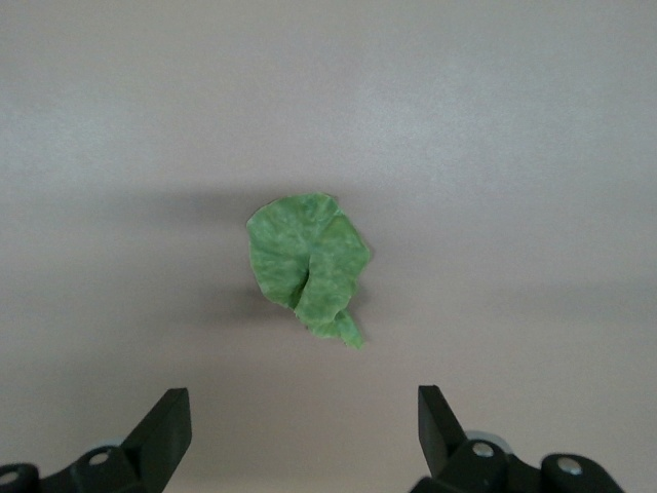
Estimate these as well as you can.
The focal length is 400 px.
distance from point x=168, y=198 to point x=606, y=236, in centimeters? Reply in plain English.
Estimated: 37.9 centimetres.

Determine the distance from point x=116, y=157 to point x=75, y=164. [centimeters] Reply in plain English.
I get 3.8 centimetres.

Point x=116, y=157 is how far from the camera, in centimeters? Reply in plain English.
It's about 34.2 centimetres away.

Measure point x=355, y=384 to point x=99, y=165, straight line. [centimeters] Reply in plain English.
I get 30.3 centimetres.

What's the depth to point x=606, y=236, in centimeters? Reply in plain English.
33.7 centimetres from the camera.

